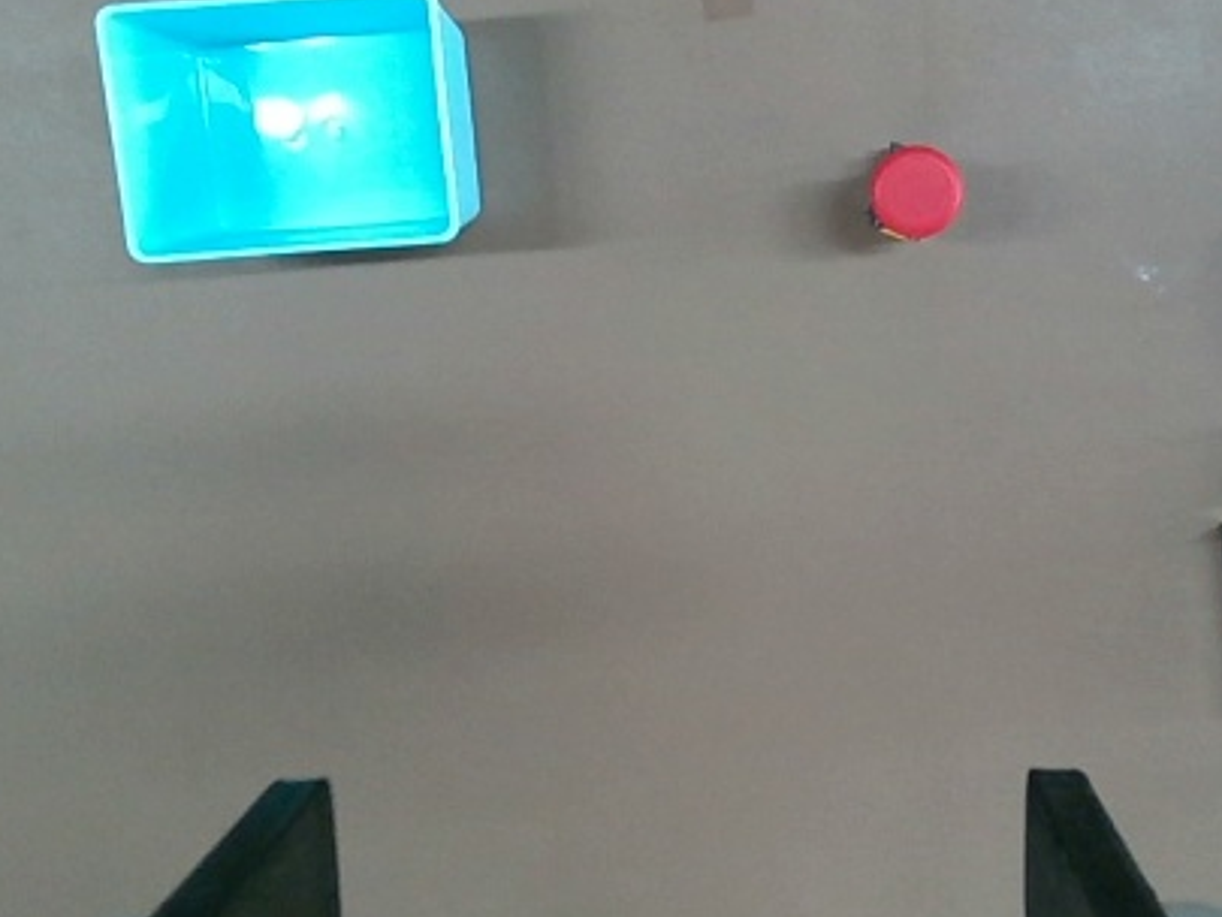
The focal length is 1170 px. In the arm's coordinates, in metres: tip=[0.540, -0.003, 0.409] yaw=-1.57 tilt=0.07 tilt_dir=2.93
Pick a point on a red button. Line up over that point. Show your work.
Red button: at (915, 179)
Where the gripper would land: (752, 352)
Offset right in the image ~ 0.072 m
Offset up in the image ~ 0.083 m
Image right, in the arm's axes = (cos(yaw), sin(yaw)) = (cos(-1.57), sin(-1.57)) = (0.001, -1.000)
Image up, in the arm's axes = (-sin(yaw), cos(yaw)) = (1.000, 0.001)
Move = offset right * image right + offset up * image up = 0.072 * (0.001, -1.000) + 0.083 * (1.000, 0.001) = (0.083, -0.072) m
Goal = tip + move = (0.540, -0.003) + (0.083, -0.072) = (0.623, -0.075) m
Length of the move = sqrt(0.083**2 + (-0.072)**2) = 0.110 m
Lined up to begin with (within 0.02 m)? 0.110 >= 0.02, so no
